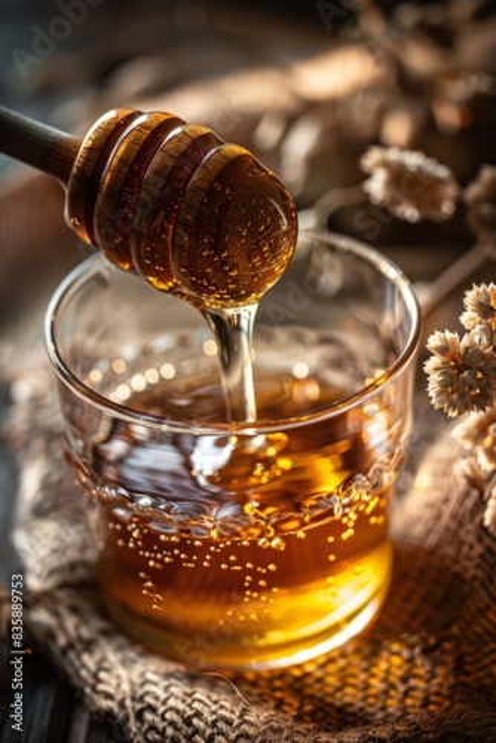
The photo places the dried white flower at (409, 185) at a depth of 45.3cm.
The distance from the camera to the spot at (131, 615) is 40.6cm.
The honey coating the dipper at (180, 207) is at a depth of 35.4cm.
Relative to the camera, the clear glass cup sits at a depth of 37.9cm.
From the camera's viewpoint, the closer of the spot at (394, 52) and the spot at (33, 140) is the spot at (33, 140).
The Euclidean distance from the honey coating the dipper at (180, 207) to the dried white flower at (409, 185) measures 11.3cm.
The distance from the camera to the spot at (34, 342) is 50.6cm.
